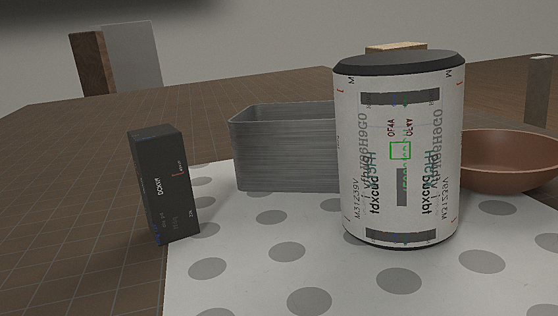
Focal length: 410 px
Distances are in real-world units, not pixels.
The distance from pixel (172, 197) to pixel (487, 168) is 25.1 centimetres.
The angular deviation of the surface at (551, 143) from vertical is 27°.
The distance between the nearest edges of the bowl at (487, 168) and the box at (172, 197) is 17.5 centimetres.
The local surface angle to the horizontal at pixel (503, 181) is 58°.
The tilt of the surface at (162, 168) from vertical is 0°.
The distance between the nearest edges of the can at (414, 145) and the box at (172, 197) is 9.9 centimetres.
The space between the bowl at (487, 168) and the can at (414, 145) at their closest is 1.3 centimetres.
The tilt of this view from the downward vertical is 71°.
